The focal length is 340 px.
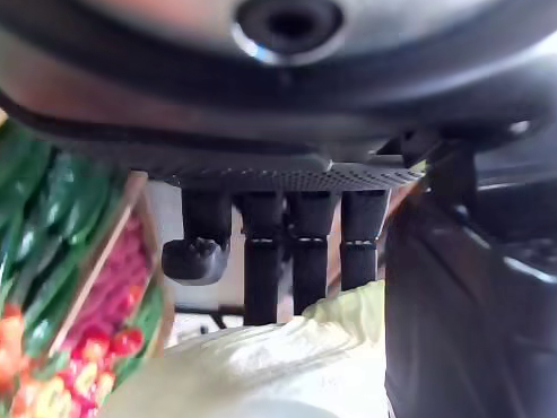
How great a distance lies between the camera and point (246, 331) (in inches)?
3.92

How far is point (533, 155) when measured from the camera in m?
0.049

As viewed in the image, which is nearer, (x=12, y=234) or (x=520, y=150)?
(x=520, y=150)

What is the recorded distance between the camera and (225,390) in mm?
78

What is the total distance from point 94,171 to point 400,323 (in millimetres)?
592

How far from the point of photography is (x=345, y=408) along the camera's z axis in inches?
3.10

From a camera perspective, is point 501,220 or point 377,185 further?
point 377,185

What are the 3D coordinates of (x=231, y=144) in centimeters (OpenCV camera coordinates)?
(-0.8, -1.1, 5.9)

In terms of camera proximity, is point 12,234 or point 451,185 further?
point 12,234

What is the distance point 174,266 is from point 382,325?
0.228ft

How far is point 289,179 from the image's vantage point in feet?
0.277

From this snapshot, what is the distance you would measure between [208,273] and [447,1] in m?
0.094

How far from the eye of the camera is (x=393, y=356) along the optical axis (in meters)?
0.065

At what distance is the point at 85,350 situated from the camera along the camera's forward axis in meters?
0.666

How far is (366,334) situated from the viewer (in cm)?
10.2

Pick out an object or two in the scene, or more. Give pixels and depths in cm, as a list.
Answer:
- cabbage [240, 412]: 7.3 cm

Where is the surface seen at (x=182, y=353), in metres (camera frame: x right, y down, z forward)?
(-0.028, 0.042, 0.093)

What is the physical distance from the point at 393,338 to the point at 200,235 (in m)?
0.073
